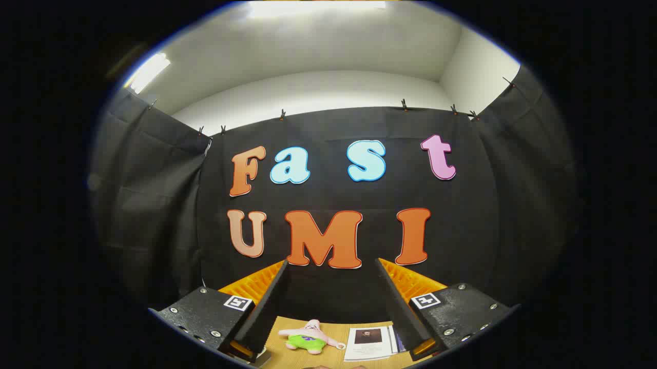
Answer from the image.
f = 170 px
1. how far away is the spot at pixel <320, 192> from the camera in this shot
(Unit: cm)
82.8 centimeters
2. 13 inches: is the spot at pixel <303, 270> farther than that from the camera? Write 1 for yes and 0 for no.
1
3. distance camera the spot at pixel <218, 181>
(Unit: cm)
94.7 centimeters
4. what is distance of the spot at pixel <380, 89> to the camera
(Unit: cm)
163.2 centimeters
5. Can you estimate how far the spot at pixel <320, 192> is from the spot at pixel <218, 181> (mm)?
719 millimeters
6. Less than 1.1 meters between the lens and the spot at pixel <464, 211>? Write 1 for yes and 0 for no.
1
